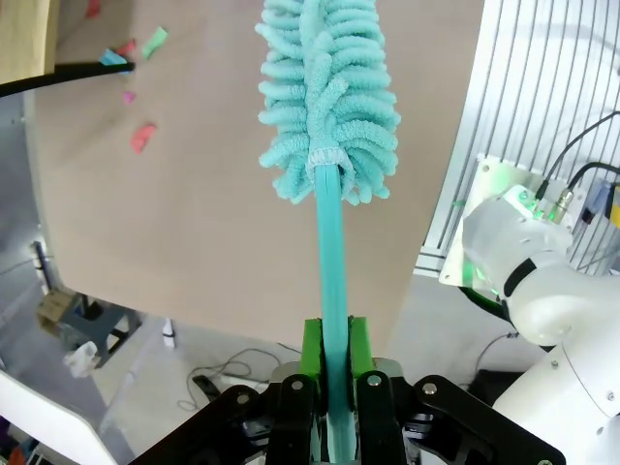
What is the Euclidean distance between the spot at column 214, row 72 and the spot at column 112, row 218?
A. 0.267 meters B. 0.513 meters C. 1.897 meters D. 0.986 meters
A. 0.267 meters
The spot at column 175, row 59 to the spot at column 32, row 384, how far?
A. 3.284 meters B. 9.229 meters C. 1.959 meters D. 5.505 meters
A. 3.284 meters
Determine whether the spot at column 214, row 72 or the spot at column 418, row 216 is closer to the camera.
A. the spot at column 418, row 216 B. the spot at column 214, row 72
B. the spot at column 214, row 72
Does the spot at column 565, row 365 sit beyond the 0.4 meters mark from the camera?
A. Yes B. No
B. No
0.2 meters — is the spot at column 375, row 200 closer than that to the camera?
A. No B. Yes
A. No
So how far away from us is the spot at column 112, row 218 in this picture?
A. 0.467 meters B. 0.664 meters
A. 0.467 meters
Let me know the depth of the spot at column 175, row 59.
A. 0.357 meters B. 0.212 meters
A. 0.357 meters
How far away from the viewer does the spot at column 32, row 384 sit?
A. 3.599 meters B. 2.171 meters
B. 2.171 meters
